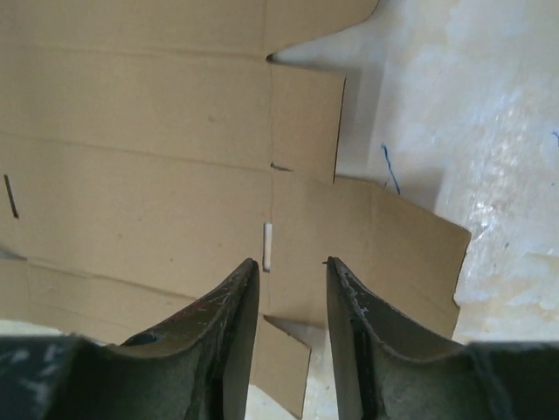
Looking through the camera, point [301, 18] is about 15.7 centimeters away.
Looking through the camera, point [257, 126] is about 18.1 centimeters away.
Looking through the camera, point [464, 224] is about 16.7 centimeters away.
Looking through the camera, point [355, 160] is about 17.2 centimeters away.
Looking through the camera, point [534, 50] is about 13.5 centimeters away.
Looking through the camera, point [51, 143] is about 22.5 centimeters away.
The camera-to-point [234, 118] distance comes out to 18.3 centimeters.
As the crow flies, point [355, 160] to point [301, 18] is 6.4 centimeters.
